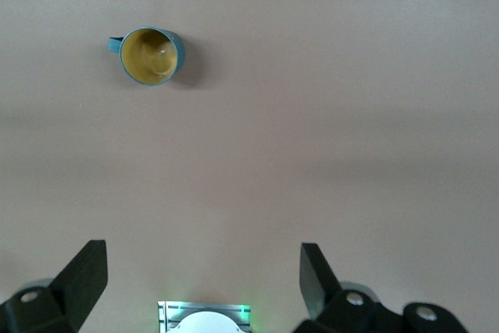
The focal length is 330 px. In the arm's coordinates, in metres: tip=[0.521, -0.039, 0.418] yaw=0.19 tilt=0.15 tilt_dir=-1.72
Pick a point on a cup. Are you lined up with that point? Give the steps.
Cup: pixel (151, 51)
Where the gripper would land: (231, 103)
Offset right in the image ≈ -0.132 m
Offset up in the image ≈ 0.087 m
Image right, in the arm's axes = (cos(yaw), sin(yaw)) = (cos(0.19), sin(0.19)) = (0.982, 0.189)
Image up, in the arm's axes = (-sin(yaw), cos(yaw)) = (-0.189, 0.982)
Move = offset right × image right + offset up × image up = -0.132 × (0.982, 0.189) + 0.087 × (-0.189, 0.982) = (-0.146, 0.060) m
Target = tip + move = (0.521, -0.039) + (-0.146, 0.060) = (0.375, 0.021) m
Distance to move = √((-0.146)² + 0.060²) = 0.158 m
Lined up (within 0.02 m)? 0.158 ≥ 0.02, so no
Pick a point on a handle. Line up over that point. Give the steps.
Handle: pixel (115, 42)
Where the gripper would land: (231, 103)
Offset right in the image ≈ -0.165 m
Offset up in the image ≈ 0.103 m
Image right, in the arm's axes = (cos(yaw), sin(yaw)) = (cos(0.19), sin(0.19)) = (0.982, 0.189)
Image up, in the arm's axes = (-sin(yaw), cos(yaw)) = (-0.189, 0.982)
Move = offset right × image right + offset up × image up = -0.165 × (0.982, 0.189) + 0.103 × (-0.189, 0.982) = (-0.181, 0.070) m
Target = tip + move = (0.521, -0.039) + (-0.181, 0.070) = (0.340, 0.031) m
Distance to move = √((-0.181)² + 0.070²) = 0.194 m
Lined up to begin with (within 0.02 m)? 0.194 ≥ 0.02, so no
